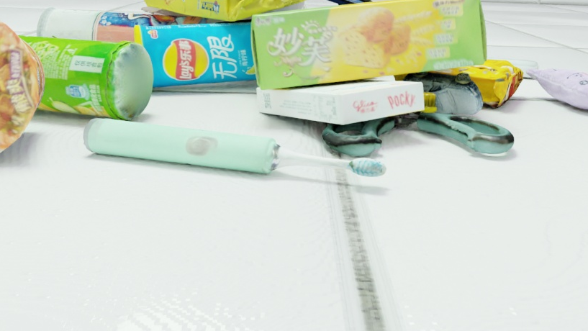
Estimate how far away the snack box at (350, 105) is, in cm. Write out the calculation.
Edge pixels: (258, 108), (424, 98)
Actual span parallel to the image plane ≈ 15.1 cm
Span in pixels = √((424 - 258)² + (108 - 98)²) = 166 px
Focal length ≈ 660 px
Distance from the camera = focal length × actual span / span in pixels = 660 × 15.1 / 166 = 60.0 cm
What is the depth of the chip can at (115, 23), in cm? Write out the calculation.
Edge pixels: (41, 15), (216, 21)
Actual span parallel to the image plane ≈ 23.4 cm
Span in pixels = √((216 - 41)² + (21 - 15)²) = 175 px
Distance from the camera = focal length × actual span / span in pixels = 660 × 23.4 / 175 = 88.3 cm
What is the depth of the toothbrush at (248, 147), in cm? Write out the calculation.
Edge pixels: (84, 133), (385, 169)
Actual span parallel to the image plane ≈ 21.4 cm
Span in pixels = √((385 - 84)² + (169 - 133)²) = 303 px
Distance from the camera = focal length × actual span / span in pixels = 660 × 21.4 / 303 = 46.6 cm
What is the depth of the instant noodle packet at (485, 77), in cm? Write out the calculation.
Edge pixels: (396, 79), (507, 60)
Actual span parallel to the image plane ≈ 12.7 cm
Span in pixels = √((507 - 396)² + (79 - 60)²) = 113 px
Distance from the camera = focal length × actual span / span in pixels = 660 × 12.7 / 113 = 74.2 cm
